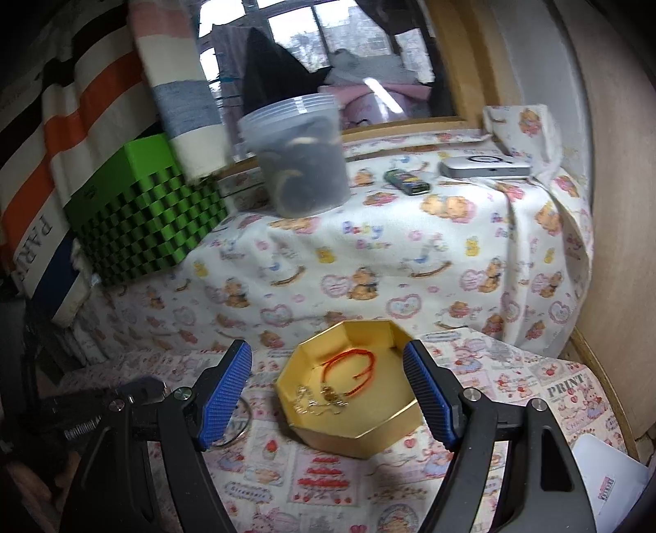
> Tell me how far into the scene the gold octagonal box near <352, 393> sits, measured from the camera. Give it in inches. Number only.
8.3
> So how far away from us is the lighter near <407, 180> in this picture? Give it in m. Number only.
0.213
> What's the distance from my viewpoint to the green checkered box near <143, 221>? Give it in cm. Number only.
18.9
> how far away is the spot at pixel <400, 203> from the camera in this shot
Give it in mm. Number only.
195
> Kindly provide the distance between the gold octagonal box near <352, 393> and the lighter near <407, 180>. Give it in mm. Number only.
202
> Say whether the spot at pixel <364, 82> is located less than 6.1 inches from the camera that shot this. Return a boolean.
false
